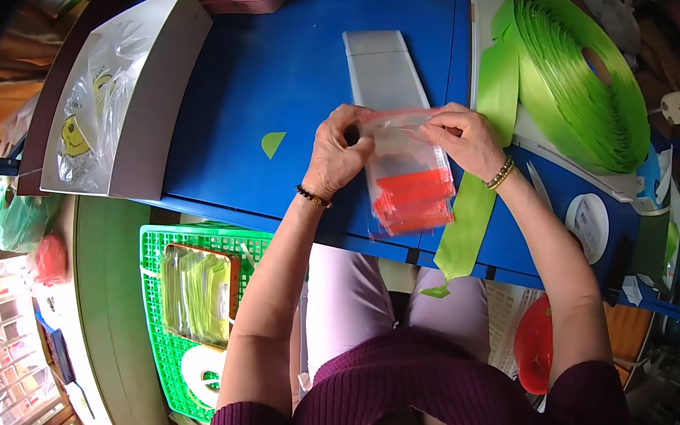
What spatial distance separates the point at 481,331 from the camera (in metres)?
0.431

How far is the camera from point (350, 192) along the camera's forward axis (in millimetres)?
356

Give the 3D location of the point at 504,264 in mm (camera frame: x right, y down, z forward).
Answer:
(252, 75, 343)

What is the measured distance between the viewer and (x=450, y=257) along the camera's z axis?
348mm

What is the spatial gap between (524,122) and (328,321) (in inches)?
18.47

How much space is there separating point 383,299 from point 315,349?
16.5cm

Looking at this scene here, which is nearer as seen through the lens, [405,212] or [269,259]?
[269,259]

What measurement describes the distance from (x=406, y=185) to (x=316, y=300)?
0.270 meters

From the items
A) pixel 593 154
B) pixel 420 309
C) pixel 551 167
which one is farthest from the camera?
pixel 420 309

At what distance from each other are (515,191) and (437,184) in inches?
4.51

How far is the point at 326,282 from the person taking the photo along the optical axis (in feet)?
1.485

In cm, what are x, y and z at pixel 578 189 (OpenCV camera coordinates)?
(42.4, -5.6, 32.9)

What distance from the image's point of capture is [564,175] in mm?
333

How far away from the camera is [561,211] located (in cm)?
34.0

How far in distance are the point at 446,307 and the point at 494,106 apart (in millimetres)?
356

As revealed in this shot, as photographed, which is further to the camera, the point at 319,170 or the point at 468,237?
the point at 468,237

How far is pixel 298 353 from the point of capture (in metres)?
0.496

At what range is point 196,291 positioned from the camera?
0.541m

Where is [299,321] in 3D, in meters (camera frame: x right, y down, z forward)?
(-0.085, 0.220, 0.503)

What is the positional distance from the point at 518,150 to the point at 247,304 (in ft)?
1.469

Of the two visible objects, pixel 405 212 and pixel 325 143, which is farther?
pixel 405 212

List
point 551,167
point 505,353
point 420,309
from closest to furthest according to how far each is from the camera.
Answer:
point 551,167 < point 420,309 < point 505,353

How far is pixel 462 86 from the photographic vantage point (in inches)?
13.78
